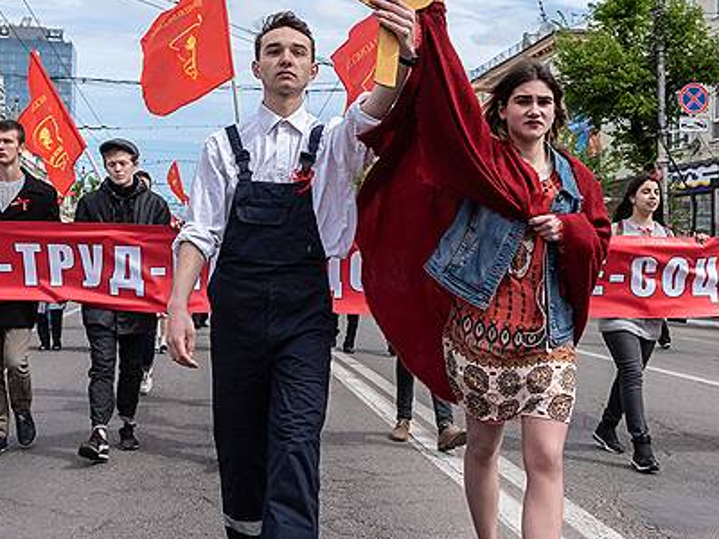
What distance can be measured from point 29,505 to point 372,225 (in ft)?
8.91

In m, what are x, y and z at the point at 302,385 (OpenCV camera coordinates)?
(-0.18, 0.38, 3.72)

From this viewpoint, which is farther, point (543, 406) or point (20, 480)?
point (20, 480)

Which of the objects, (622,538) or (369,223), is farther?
(622,538)

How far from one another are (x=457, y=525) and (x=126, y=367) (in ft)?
9.83

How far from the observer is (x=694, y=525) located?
5.39 m

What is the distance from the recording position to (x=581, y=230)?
12.0 feet

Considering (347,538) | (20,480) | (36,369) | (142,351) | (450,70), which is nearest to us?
(450,70)

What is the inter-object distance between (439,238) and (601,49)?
3109 cm

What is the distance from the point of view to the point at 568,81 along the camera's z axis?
34.4 metres

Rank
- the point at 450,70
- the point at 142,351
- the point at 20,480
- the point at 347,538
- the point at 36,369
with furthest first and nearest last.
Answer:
1. the point at 36,369
2. the point at 142,351
3. the point at 20,480
4. the point at 347,538
5. the point at 450,70

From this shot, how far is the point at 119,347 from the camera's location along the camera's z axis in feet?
25.3

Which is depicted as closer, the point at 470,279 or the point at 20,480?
the point at 470,279

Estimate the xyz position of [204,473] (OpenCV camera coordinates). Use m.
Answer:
(-0.89, 1.17, 6.59)

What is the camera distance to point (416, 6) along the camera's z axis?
347cm

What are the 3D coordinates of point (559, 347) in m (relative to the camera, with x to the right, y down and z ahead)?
(0.64, 0.25, 3.69)

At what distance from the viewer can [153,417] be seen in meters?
8.76

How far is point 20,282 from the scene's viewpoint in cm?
754

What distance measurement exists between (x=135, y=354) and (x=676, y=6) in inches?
1121

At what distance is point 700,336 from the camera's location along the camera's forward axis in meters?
22.6

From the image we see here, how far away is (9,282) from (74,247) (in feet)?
1.58

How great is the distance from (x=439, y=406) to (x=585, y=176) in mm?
3707

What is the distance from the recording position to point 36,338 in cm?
1689
